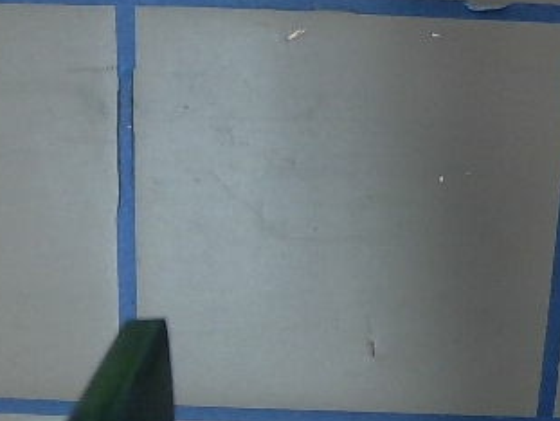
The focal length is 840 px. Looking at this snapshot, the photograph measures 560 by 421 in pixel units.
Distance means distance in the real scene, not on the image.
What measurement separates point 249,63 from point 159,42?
4.7 centimetres

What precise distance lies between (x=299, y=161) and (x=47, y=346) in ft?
0.587

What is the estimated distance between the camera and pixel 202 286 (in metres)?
0.478

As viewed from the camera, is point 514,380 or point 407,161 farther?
point 514,380

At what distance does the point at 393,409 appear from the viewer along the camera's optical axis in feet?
1.622

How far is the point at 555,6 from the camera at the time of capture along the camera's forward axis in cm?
41.3

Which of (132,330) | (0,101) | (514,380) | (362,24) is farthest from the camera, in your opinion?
(514,380)

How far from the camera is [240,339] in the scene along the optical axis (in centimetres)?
48.7

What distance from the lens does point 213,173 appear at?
456 mm

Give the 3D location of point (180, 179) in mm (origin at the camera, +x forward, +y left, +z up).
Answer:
(458, 53, 17)

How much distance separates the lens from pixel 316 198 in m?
0.456

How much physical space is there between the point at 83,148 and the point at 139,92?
0.142 ft

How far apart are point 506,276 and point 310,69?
0.158 metres

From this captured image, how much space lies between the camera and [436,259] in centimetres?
46.3

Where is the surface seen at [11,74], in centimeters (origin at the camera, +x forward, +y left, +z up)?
(44.7, 13.8, 7.1)

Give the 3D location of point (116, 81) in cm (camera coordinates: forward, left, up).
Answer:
(44.4, 8.5, 6.7)

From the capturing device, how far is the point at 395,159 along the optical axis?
17.54 inches

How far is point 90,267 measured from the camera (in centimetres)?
47.9

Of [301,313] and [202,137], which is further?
[301,313]

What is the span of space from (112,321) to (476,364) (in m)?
0.206

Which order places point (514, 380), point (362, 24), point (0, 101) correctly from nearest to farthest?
point (362, 24), point (0, 101), point (514, 380)

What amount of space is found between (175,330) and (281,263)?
72 millimetres

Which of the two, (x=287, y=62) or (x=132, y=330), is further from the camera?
(x=287, y=62)
